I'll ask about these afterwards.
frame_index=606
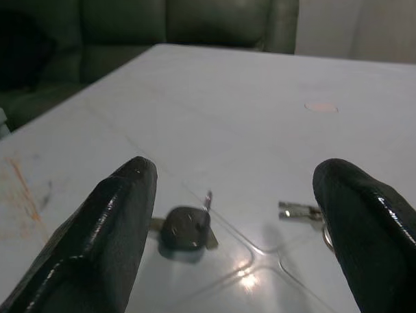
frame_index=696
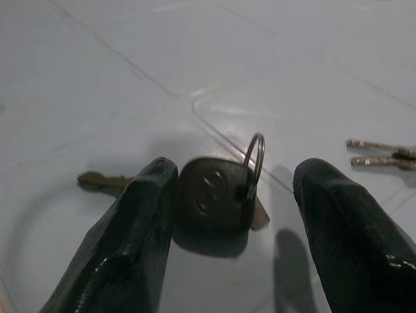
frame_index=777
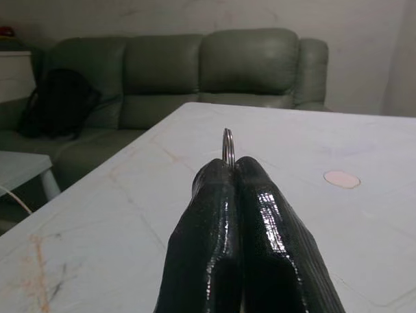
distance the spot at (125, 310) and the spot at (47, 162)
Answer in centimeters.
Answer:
109.7 cm.
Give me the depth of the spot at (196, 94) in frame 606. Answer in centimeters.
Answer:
45.3 cm.
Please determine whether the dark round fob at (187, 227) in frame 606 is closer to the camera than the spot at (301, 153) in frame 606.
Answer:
Yep.
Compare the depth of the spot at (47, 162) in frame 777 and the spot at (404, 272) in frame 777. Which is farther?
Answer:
The spot at (47, 162) in frame 777.
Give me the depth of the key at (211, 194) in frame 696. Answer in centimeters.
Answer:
10.6 cm.
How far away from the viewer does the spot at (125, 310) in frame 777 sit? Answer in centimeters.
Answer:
22.8 cm.
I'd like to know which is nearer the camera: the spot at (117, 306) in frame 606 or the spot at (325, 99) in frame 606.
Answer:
The spot at (117, 306) in frame 606.
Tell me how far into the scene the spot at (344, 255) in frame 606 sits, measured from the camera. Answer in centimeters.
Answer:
8.2 cm.
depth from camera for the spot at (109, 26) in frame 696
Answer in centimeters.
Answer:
21.2 cm.
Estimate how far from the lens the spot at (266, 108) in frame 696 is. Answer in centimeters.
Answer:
16.5 cm.
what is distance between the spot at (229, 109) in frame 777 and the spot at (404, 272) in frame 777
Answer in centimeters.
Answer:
64.3 cm.
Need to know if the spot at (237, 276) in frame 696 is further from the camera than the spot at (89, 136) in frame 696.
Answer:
Nope.
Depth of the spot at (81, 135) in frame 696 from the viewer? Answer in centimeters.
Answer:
14.1 cm.
